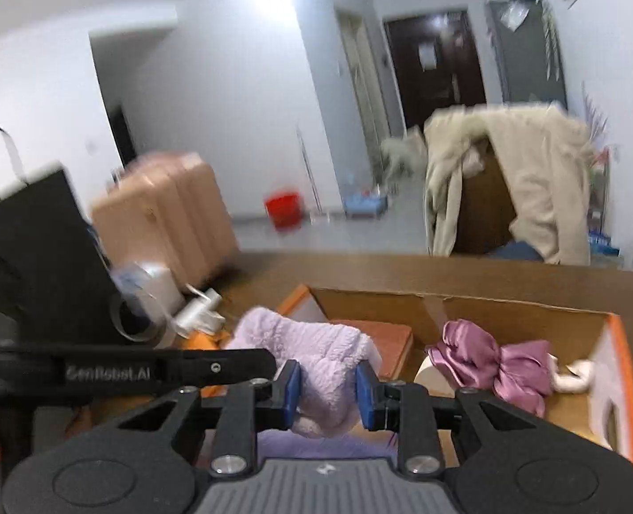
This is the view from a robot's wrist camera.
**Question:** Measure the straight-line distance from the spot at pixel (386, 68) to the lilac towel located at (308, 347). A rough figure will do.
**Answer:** The 3D distance between the spot at pixel (386, 68) and the lilac towel located at (308, 347) comes to 4.55 m.

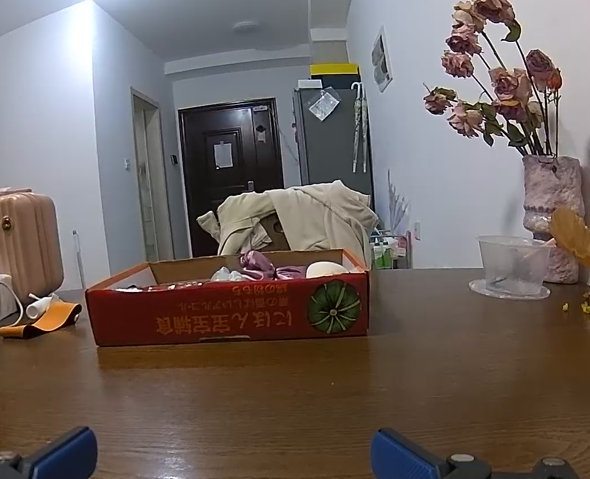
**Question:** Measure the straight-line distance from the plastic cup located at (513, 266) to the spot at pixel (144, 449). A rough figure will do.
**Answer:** The 3D distance between the plastic cup located at (513, 266) and the spot at pixel (144, 449) comes to 0.60 m.

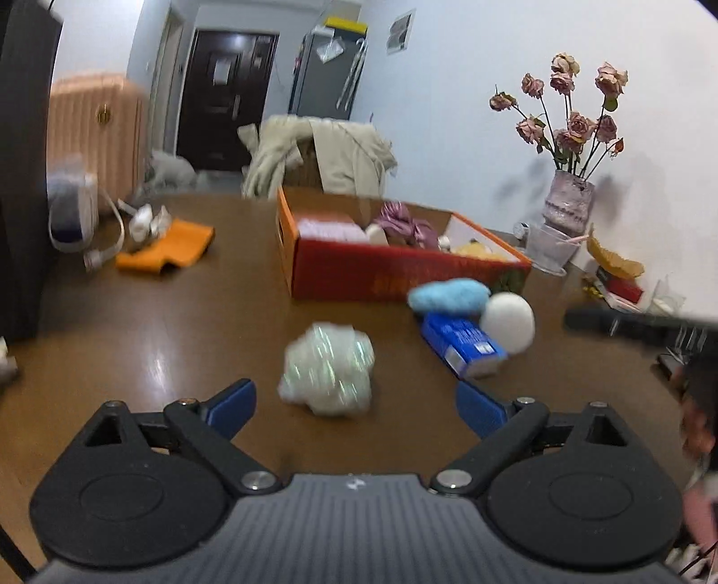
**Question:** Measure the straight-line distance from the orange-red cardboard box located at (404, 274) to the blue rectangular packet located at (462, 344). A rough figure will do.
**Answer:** The 3D distance between the orange-red cardboard box located at (404, 274) and the blue rectangular packet located at (462, 344) comes to 0.11 m.

